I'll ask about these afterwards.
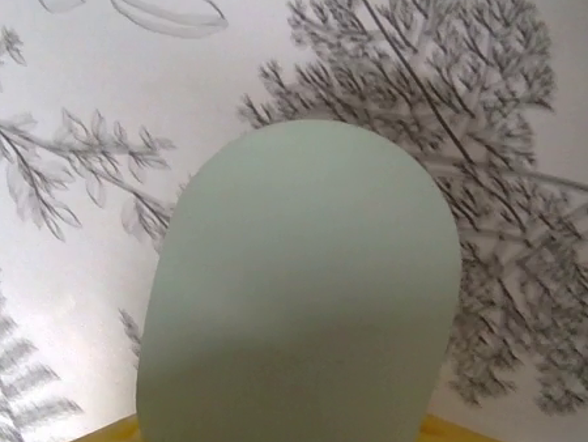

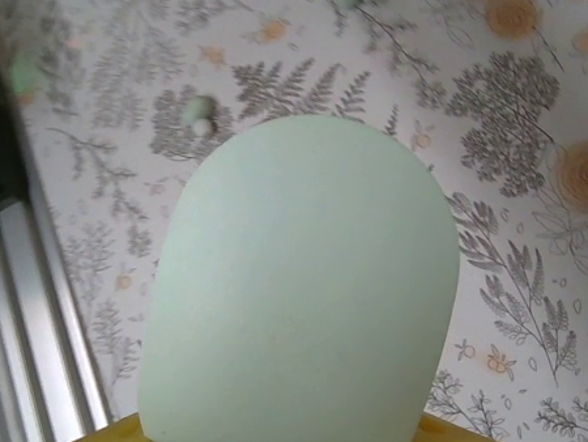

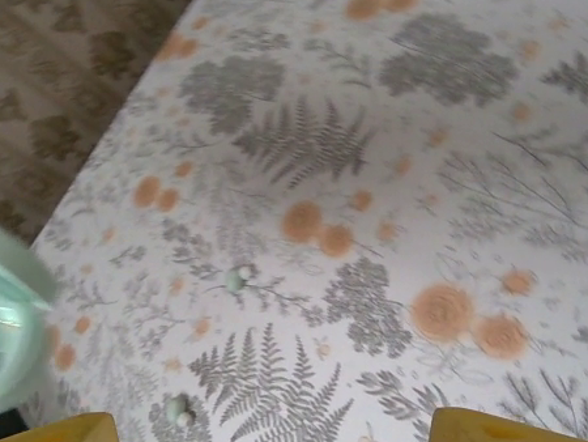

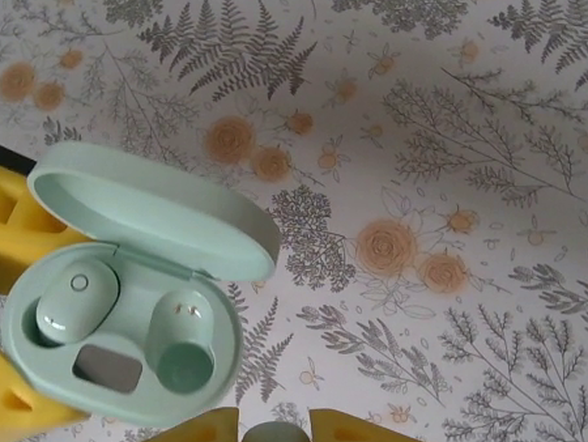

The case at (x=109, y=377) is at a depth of 11.5cm.
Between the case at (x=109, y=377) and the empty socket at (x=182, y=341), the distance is 2.0cm.
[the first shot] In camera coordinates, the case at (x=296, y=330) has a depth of 6.6cm.
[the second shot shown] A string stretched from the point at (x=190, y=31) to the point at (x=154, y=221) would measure 13.7cm.
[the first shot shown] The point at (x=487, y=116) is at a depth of 8.9cm.
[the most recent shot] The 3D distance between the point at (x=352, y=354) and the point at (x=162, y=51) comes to 29.5cm.
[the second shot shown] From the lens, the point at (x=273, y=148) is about 6.6cm away.
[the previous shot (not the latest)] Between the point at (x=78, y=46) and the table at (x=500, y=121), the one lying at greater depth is the point at (x=78, y=46).
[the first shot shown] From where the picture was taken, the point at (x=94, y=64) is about 8.9cm away.
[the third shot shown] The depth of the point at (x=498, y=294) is 34.8cm.
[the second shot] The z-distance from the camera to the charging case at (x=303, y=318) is 6.6cm.
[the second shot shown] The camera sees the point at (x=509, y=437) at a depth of 25.6cm.
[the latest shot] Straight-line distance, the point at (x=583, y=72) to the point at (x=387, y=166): 15.3cm.
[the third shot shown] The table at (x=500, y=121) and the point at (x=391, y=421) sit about 23.7cm from each other.
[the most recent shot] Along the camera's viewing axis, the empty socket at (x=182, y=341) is 12.7cm out.
